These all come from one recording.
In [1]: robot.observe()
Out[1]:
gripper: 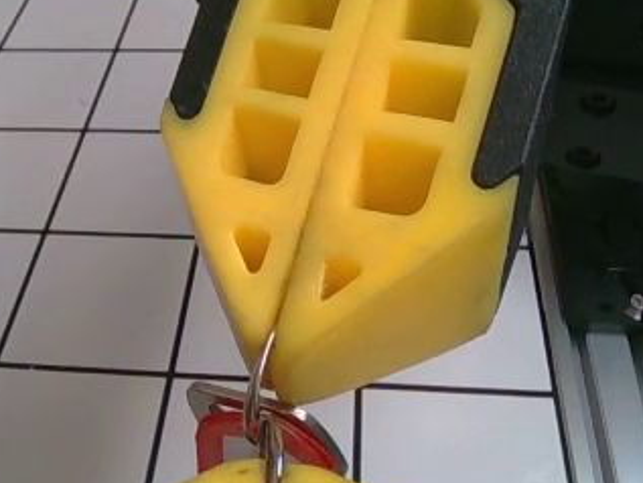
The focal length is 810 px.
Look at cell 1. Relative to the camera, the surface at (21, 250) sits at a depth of 19.3in.
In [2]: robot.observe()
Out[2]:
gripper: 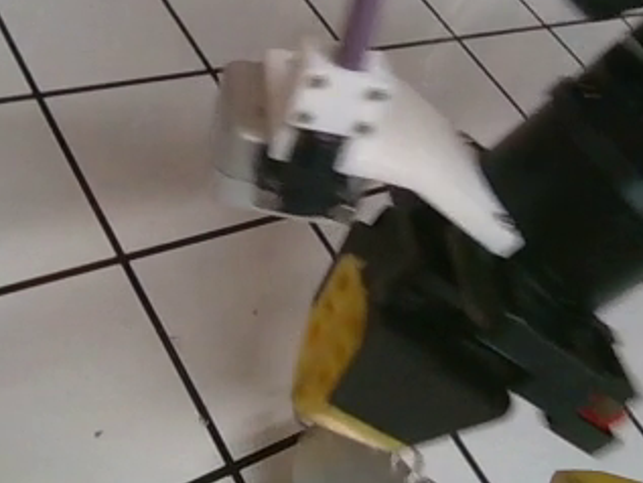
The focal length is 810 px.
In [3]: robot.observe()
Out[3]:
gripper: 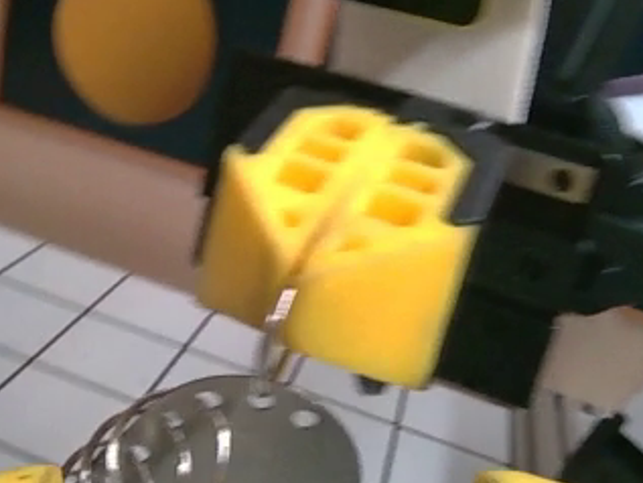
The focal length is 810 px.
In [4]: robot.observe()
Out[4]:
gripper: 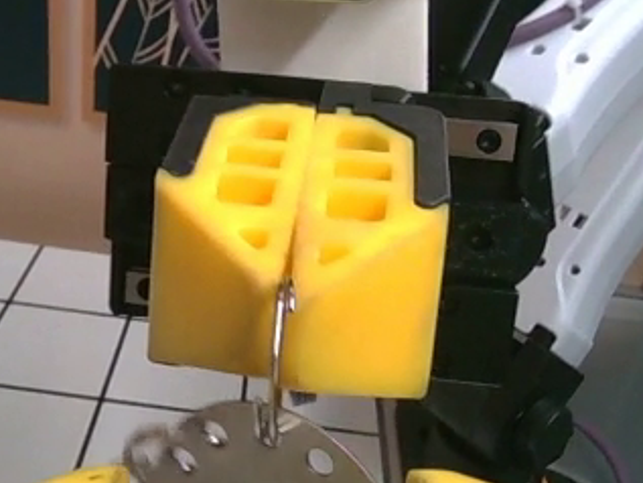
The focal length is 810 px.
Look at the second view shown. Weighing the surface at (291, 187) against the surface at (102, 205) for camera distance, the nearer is the surface at (291, 187).
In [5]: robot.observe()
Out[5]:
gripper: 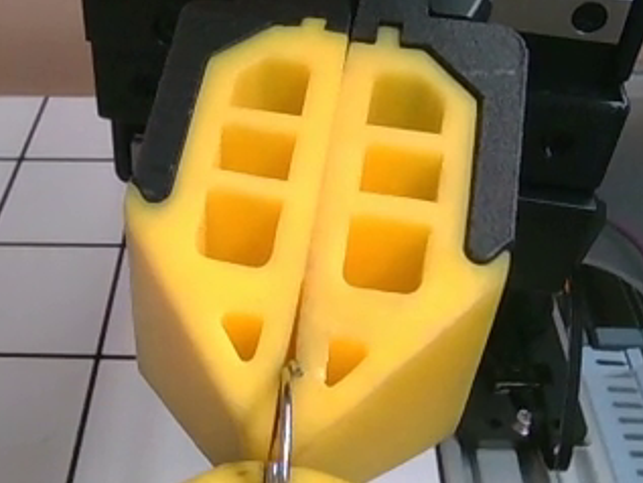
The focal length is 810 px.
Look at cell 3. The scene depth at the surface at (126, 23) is 32.0in.
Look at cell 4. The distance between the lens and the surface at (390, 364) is 5.0in.
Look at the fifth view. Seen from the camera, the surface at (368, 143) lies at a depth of 4.4in.
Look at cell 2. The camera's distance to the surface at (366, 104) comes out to 7.3in.
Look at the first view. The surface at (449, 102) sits 4.4in from the camera.
